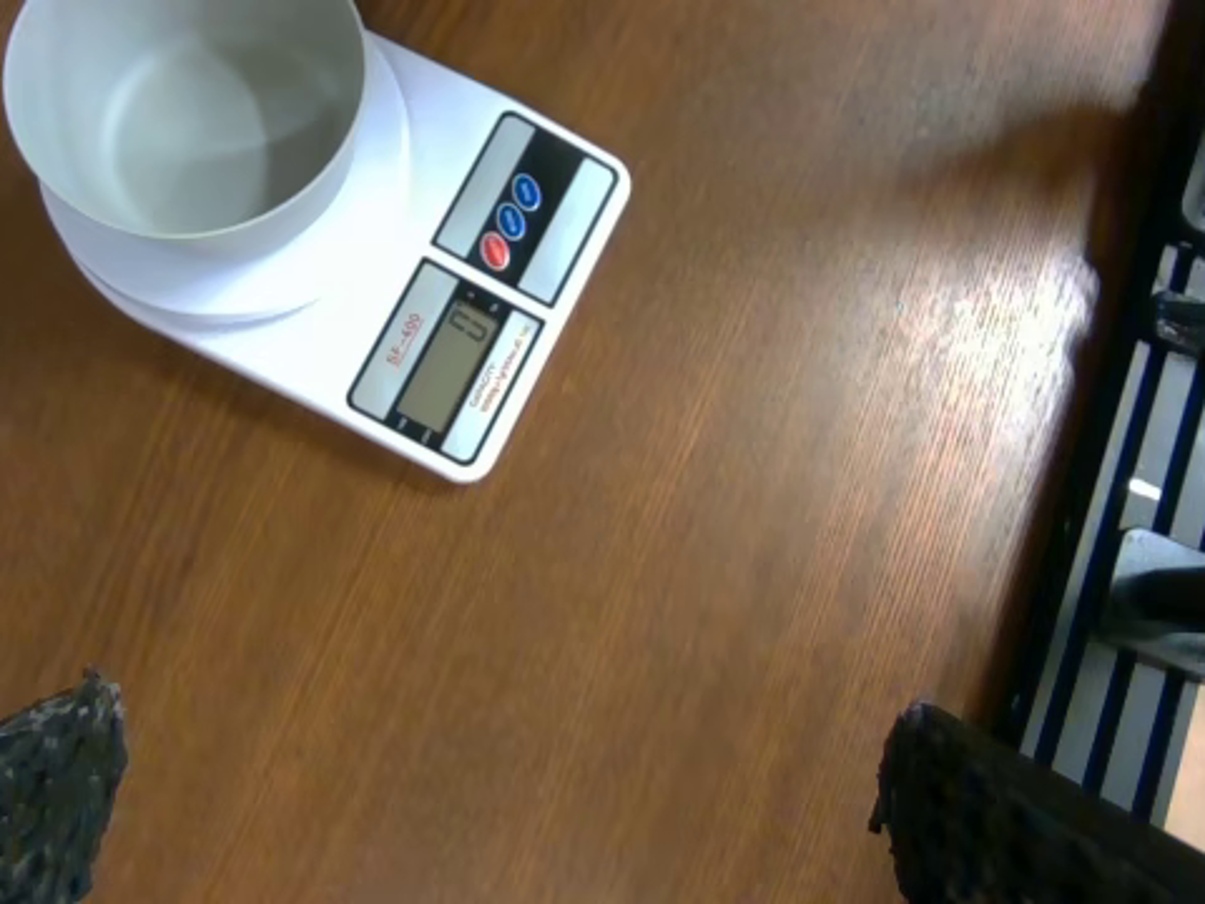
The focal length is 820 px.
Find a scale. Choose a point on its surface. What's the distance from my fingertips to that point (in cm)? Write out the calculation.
Where the fingertips would meet: pixel (507, 742), depth ≈ 9.5 cm
Scale: pixel (395, 317), depth ≈ 32.3 cm
Forward = object depth - fingertip depth = 32.3 - 9.5 = 22.8 cm
Right of the fingertips ≈ -4.7 cm
Down from the fingertips ≈ -8.7 cm
Total distance = √(forward² + right² + down²) = √(22.8² + (-4.7)² + (-8.7)²) = 24.9 cm
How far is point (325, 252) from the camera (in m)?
0.310
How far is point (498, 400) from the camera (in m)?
0.325
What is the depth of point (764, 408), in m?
0.345
